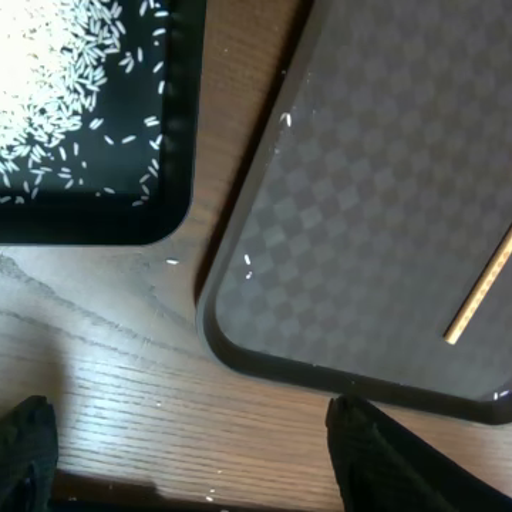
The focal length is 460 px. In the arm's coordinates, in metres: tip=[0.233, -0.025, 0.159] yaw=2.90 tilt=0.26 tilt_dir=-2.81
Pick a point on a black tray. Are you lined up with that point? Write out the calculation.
Black tray: pixel (16, 219)
Where the gripper would land: (123, 236)
Offset right in the image: about -0.052 m
Offset up in the image: about 0.006 m
Image right, in the arm's axes = (cos(yaw), sin(yaw)) = (cos(2.90), sin(2.90)) = (-0.971, 0.239)
Image up, in the arm's axes = (-sin(yaw), cos(yaw)) = (-0.239, -0.971)
Move = offset right * image right + offset up * image up = -0.052 * (-0.971, 0.239) + 0.006 * (-0.239, -0.971) = (0.049, -0.018) m
Goal = tip + move = (0.233, -0.025) + (0.049, -0.018) = (0.282, -0.043) m
Distance to move = sqrt(0.049^2 + (-0.018)^2) = 0.052 m
Lined up (within 0.02 m)? 0.052 >= 0.02, so no
